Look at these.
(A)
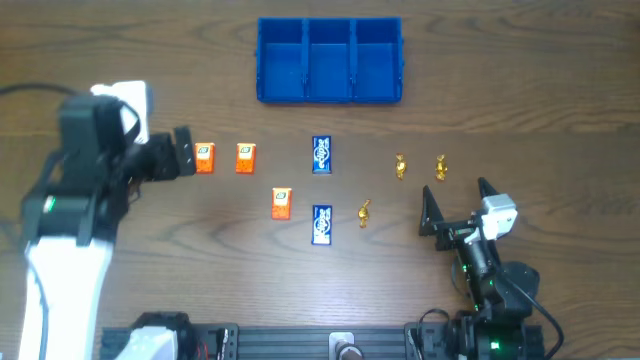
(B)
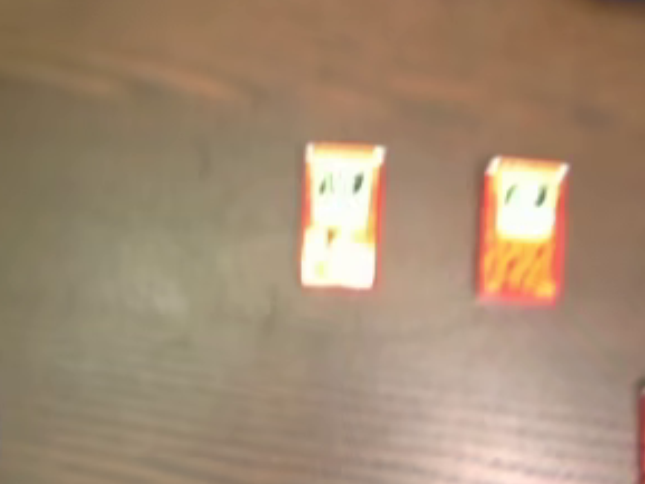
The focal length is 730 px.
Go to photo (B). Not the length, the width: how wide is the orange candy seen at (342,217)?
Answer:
Side to side, the width of the orange candy seen at (342,217) is about 35 mm.
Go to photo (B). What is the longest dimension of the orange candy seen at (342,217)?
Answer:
Along its longest axis, the orange candy seen at (342,217) measures 68 mm.
